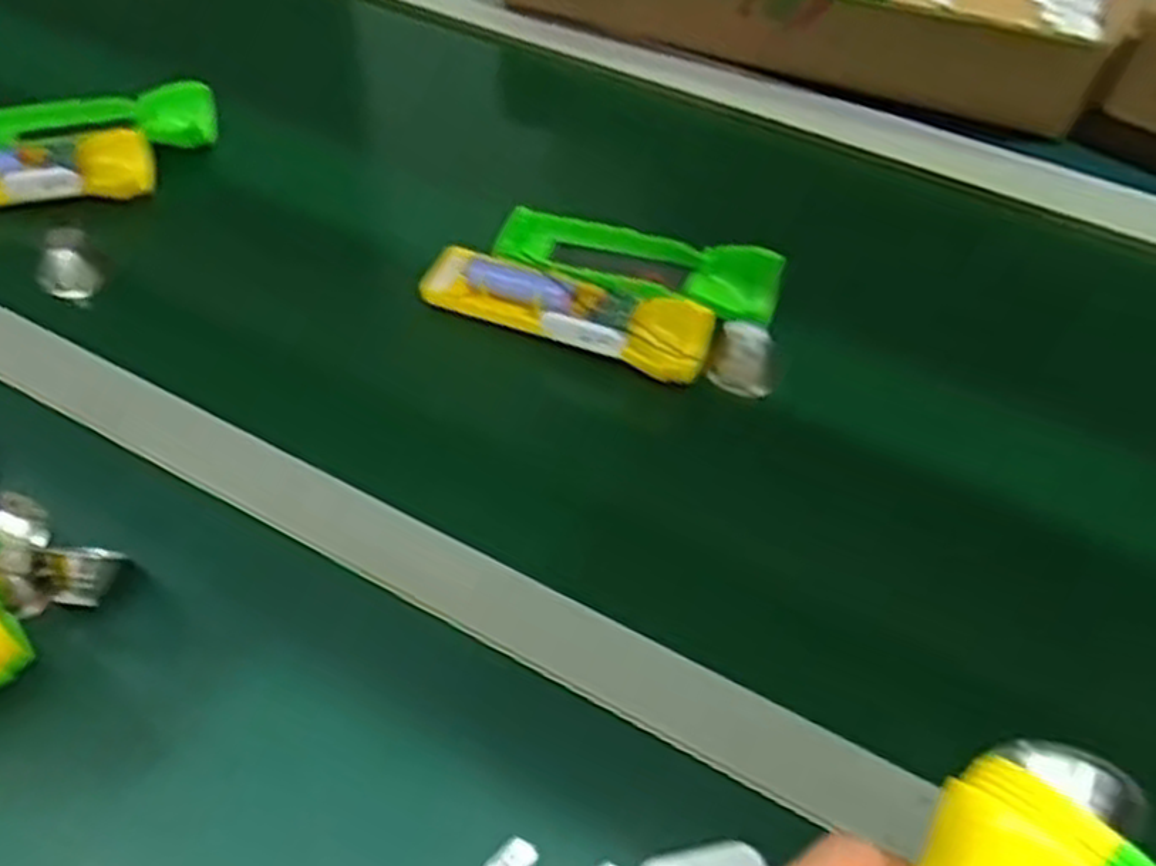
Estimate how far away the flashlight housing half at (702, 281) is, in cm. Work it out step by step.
Edges: (492, 243), (780, 291)
Actual size ≈ 17.1 cm
Size in pixels = √((780 − 492)² + (291 − 243)²) = 292 px
Focal length ≈ 1060 px
Depth = focal length × actual size / size in pixels = 1060 × 17.1 / 292 = 62.1 cm
